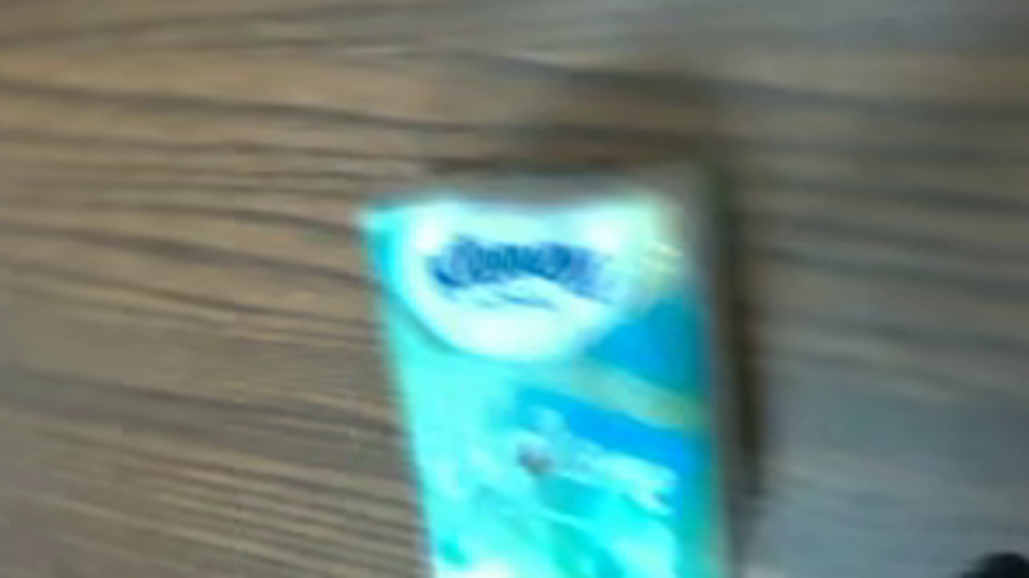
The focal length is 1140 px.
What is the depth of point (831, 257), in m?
0.18
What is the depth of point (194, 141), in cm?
22.3
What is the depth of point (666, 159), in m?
0.19
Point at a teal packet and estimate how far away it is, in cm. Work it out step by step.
Location: (540, 274)
Endpoints: (407, 426), (722, 409)
Span in pixels = √((722 - 407)² + (426 - 409)²) = 315 px
Actual span ≈ 4.9 cm
Distance = focal length · actual span / span in pixels = 1140 · 4.9 / 315 = 17.7 cm
